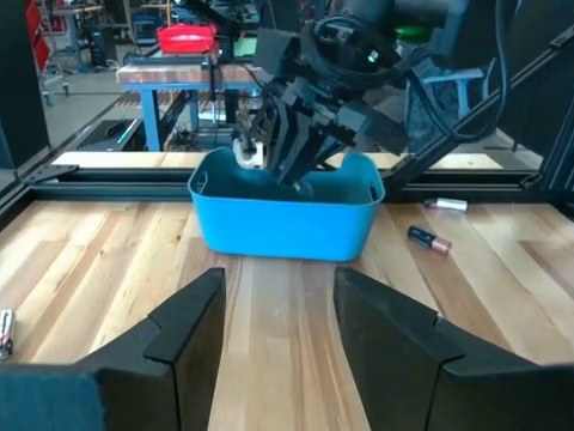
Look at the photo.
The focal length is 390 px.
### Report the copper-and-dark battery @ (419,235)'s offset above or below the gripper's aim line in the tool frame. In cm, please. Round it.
down: 12 centimeters

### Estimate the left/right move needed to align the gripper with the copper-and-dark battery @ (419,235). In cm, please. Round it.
right: 19 centimeters

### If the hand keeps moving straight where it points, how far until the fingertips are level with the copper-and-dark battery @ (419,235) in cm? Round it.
32 centimeters

